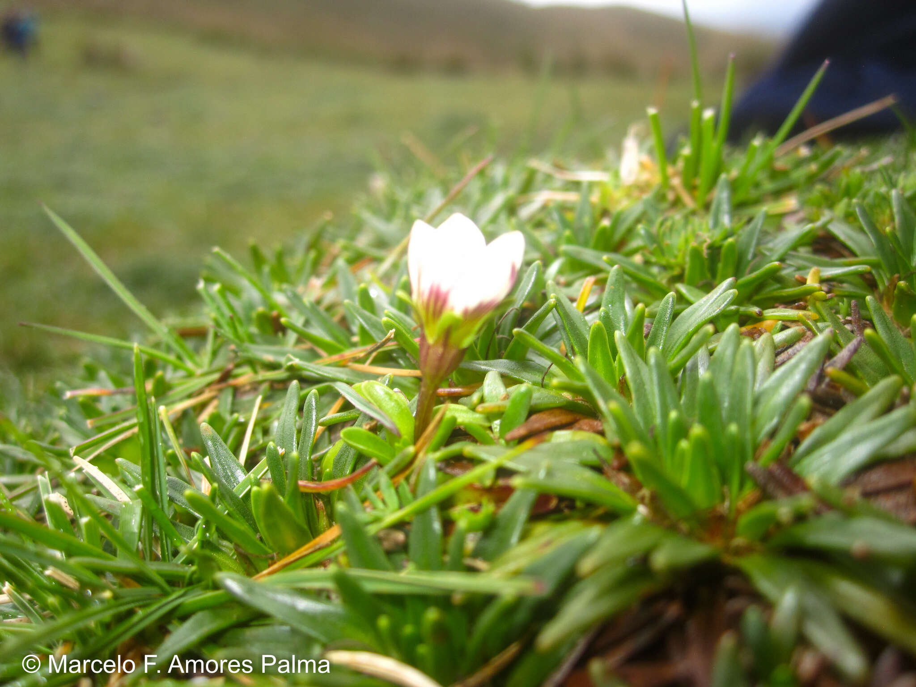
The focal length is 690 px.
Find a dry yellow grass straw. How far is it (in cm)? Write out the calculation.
Position in the image: (836, 123)
Edges: (776, 150), (896, 96)
Apparent size = √((896 − 776)² + (150 − 96)²) = 132 px
True size ≈ 3.0 cm
Distance from the camera = focal length × true size ÷ apparent size = 690 × 3.0 ÷ 132 = 15.7 cm
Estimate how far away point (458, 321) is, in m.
0.083
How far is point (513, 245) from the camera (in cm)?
8.8
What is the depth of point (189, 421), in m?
0.120
